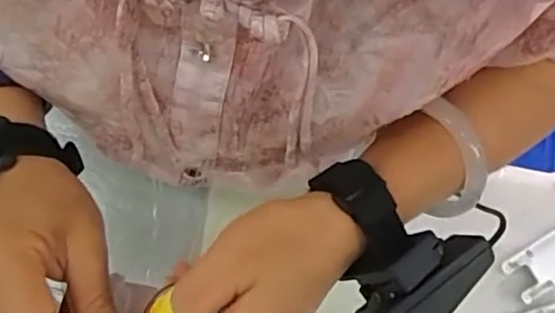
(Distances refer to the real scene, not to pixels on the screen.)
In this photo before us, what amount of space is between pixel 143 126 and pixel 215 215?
9.29 inches

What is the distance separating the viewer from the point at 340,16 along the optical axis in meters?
0.257

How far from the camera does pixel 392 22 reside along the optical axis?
0.255 m

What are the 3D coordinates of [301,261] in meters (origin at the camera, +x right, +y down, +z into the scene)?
(0.011, 0.047, 0.274)

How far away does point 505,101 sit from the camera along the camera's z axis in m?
0.331

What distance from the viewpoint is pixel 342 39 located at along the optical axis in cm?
26.8

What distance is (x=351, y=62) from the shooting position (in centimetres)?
27.6

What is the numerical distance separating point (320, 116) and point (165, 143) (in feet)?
0.298

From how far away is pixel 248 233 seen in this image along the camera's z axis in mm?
273

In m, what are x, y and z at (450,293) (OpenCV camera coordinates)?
(0.083, 0.065, 0.295)

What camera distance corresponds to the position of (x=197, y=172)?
1.205 feet

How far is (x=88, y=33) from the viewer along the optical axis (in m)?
0.283

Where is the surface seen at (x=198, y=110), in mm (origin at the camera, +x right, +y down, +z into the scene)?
(-42, -25, 314)

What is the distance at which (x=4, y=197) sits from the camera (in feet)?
0.963

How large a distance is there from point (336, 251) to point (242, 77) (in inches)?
3.68
